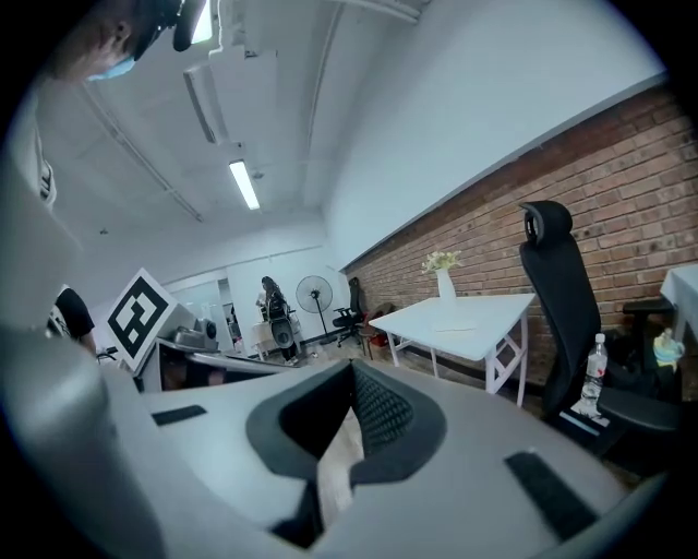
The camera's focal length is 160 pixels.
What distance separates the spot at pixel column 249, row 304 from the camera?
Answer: ~3.21 meters
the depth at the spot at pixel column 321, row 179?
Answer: ~2.88 meters
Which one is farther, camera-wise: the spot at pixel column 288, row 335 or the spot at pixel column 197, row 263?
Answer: the spot at pixel column 197, row 263
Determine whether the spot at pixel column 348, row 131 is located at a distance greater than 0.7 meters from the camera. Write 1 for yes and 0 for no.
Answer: 1
